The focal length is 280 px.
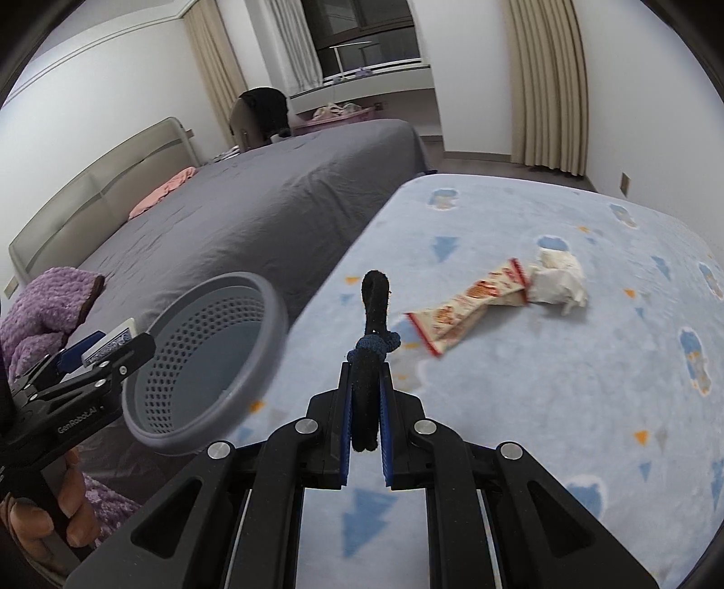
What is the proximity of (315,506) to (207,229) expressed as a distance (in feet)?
1.932

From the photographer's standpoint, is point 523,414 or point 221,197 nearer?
point 523,414

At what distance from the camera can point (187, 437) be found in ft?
0.650

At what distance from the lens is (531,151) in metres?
1.367

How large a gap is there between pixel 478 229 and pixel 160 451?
18.26 inches

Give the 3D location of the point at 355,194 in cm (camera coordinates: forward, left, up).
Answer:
(78.2, 2.5, 34.2)

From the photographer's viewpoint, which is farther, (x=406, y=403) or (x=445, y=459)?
(x=406, y=403)

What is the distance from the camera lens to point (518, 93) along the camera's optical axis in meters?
1.125

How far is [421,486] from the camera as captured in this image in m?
0.067

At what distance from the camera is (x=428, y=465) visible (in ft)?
0.225

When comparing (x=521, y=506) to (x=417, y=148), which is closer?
(x=521, y=506)

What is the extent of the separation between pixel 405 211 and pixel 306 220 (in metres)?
0.309

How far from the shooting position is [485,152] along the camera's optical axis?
1656 mm

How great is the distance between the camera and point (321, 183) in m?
0.669

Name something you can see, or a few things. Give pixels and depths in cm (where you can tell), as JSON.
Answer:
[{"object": "red-and-white snack wrapper", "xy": [470, 308], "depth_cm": 22.1}, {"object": "light blue blanket", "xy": [520, 407], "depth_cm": 17.9}, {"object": "crumpled white tissue", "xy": [559, 276], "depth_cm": 19.8}, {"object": "black hair tie", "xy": [373, 308]}]

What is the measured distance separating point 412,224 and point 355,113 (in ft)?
7.013

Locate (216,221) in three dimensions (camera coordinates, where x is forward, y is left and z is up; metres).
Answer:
(0.560, 0.343, 0.204)

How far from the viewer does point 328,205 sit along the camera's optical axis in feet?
2.287
